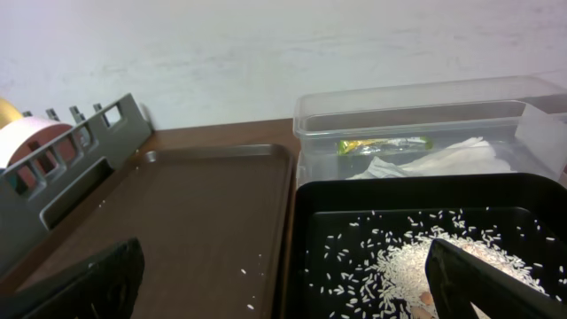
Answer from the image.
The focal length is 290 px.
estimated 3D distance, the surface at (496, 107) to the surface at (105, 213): 0.598 meters
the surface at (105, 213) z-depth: 0.408 meters
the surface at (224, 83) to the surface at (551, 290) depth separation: 0.351 meters
